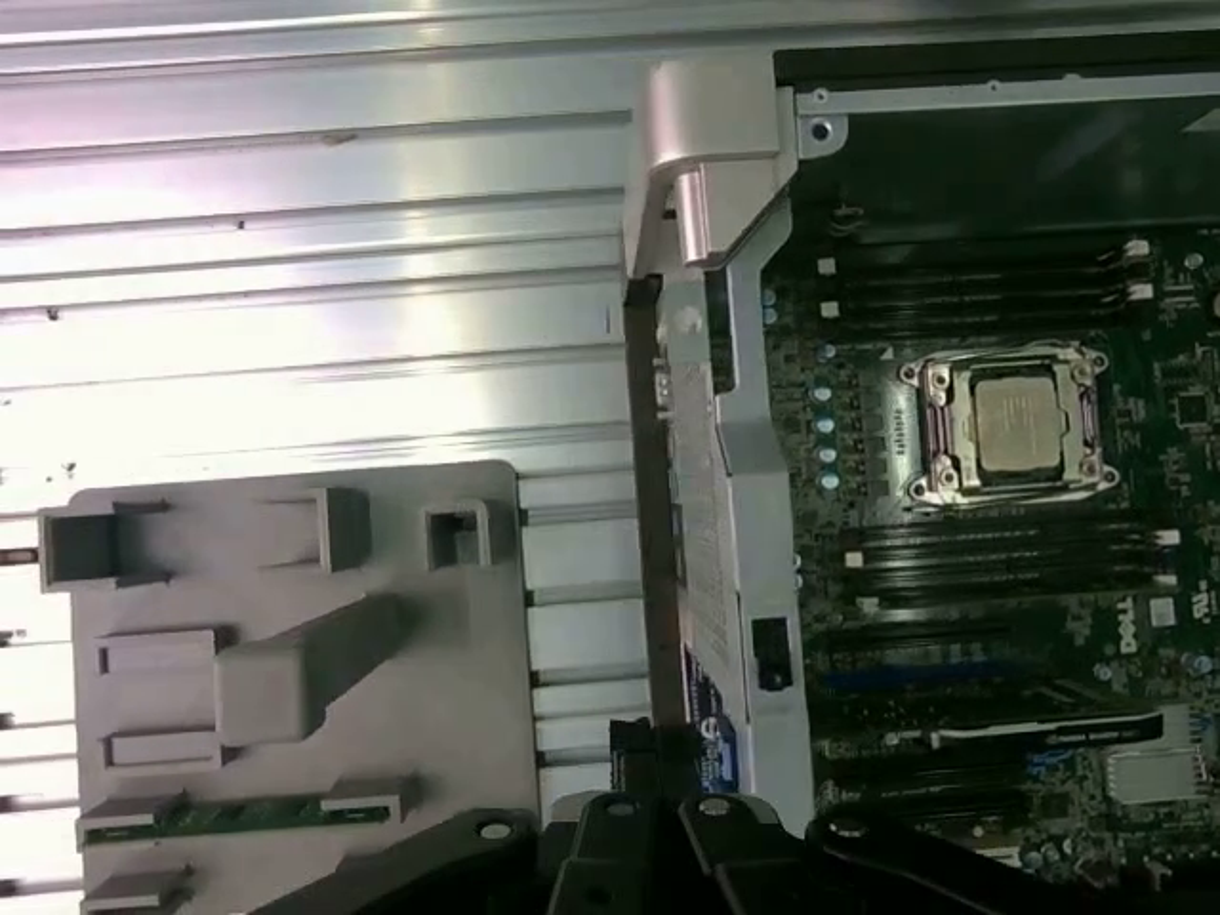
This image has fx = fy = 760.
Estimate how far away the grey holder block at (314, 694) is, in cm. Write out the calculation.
Physical size ≈ 21.8 cm
Endpoints: (74, 712), (531, 678)
Size in pixels = √((531 − 74)² + (712 − 678)²) = 458 px
Depth = focal length × physical size ÷ size in pixels = 760 × 21.8 ÷ 458 = 36.2 cm
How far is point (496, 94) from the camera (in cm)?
37.7
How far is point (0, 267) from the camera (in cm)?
37.1
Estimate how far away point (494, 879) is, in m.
0.103
